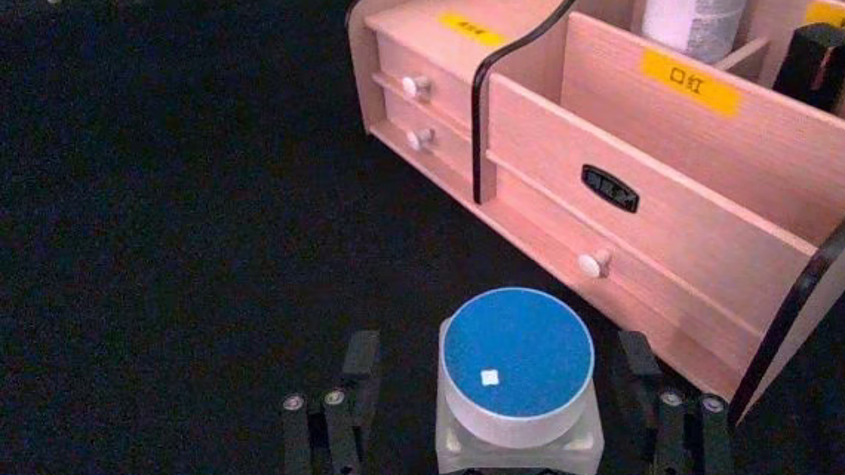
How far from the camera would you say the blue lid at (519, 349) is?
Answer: About 20.6 cm.
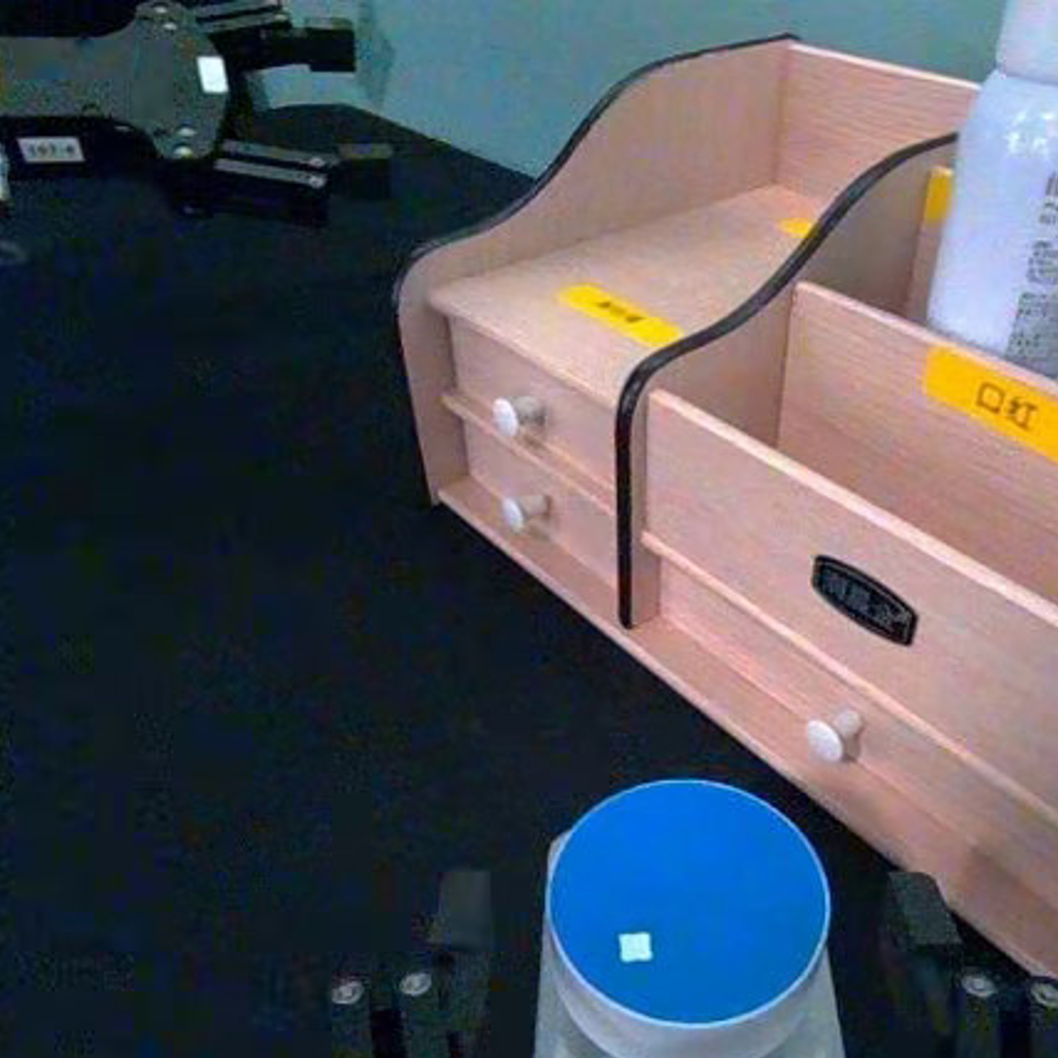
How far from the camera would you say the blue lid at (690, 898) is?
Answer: About 18.4 cm.
